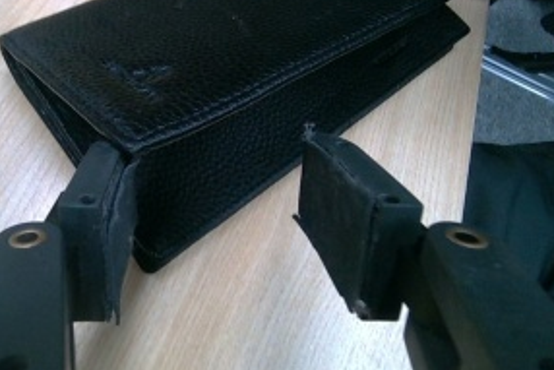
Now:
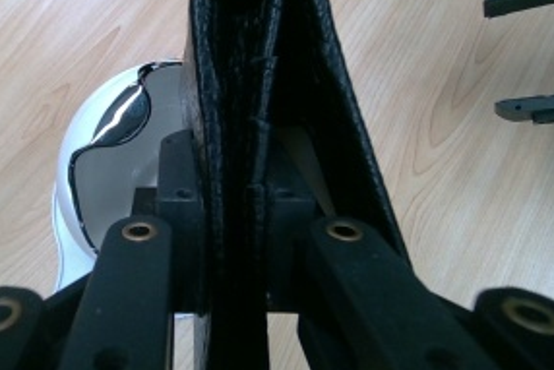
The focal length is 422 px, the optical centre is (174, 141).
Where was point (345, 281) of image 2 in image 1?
on the gripper
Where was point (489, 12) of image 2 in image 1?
out of view
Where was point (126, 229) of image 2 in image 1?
on the gripper
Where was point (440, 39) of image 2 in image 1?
out of view
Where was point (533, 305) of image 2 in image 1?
on the gripper
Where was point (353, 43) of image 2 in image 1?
out of view
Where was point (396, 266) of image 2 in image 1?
on the gripper
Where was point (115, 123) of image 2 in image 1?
out of view
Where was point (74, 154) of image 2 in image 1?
out of view
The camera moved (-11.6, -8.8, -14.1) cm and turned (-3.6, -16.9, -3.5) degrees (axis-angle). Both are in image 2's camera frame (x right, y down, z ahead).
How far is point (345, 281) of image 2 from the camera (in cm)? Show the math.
Same point in image 1: it moves with the camera, so can't triangulate
Estimated depth ≈ 6.0 cm
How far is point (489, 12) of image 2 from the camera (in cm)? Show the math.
Same point in image 1: out of view, so can't triangulate
Estimated depth ≈ 28.5 cm
